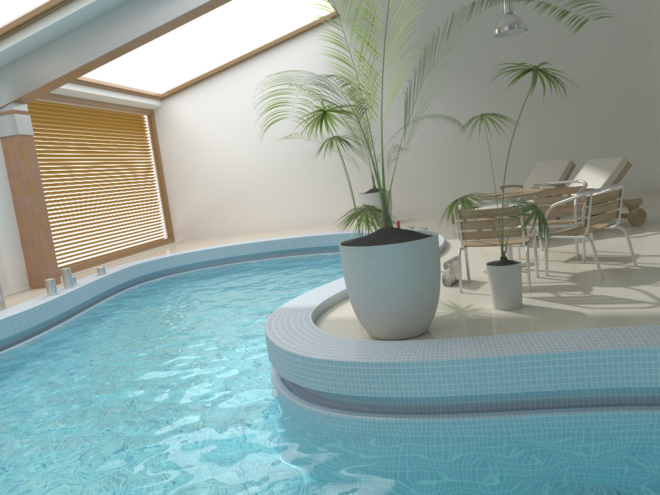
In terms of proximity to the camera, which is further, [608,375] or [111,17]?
[111,17]

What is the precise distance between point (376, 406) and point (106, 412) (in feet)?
6.02

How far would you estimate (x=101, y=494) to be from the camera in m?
2.74

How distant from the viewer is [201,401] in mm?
3762

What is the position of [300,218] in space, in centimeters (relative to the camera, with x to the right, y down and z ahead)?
(-65, -64, 1249)

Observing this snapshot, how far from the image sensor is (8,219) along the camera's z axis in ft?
26.4

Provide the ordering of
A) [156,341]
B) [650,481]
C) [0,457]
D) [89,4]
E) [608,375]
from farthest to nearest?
[89,4], [156,341], [0,457], [608,375], [650,481]

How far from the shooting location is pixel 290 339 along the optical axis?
12.2 feet

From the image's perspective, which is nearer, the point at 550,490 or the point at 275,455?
the point at 550,490

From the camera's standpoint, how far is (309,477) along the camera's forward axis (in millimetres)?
2649

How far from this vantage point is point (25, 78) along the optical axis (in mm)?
7827

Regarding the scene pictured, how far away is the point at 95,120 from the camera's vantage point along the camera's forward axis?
11076 millimetres

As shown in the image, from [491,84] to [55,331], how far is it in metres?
8.95

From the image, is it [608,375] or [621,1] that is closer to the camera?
[608,375]

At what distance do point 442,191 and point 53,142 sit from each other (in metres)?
7.36

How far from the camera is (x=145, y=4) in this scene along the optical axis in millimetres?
7320

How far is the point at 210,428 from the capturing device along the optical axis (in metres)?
3.32

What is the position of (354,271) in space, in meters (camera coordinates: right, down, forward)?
(0.16, 0.15, 3.61)

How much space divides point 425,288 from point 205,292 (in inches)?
185

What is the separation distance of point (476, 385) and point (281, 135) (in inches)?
393

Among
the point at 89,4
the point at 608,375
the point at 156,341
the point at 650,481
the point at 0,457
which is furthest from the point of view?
the point at 89,4

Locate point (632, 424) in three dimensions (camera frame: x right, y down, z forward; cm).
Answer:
(146, 85, 276)

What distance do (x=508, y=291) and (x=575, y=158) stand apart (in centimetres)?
823
